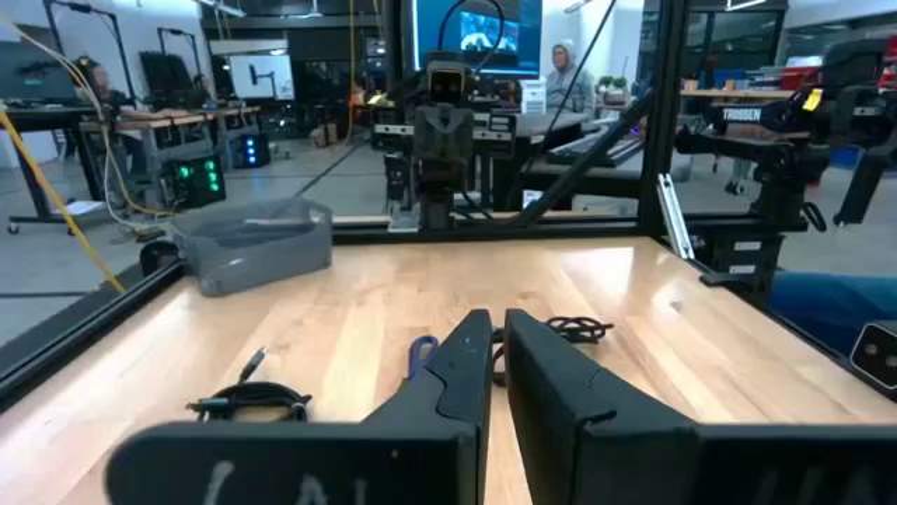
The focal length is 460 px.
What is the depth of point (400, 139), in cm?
57.9
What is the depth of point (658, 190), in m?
0.74
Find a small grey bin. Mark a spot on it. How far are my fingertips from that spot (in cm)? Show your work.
Where the fingertips would meet: pixel (494, 335), depth ≈ 11.0 cm
Small grey bin: pixel (259, 243), depth ≈ 60.8 cm
Forward = object depth - fingertip depth = 60.8 - 11.0 = 49.8 cm
Right of the fingertips ≈ -26.9 cm
Down from the fingertips ≈ -3.7 cm
Total distance = √(forward² + right² + down²) = √(49.8² + (-26.9)² + (-3.7)²) = 56.7 cm
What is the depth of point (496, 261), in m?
0.67
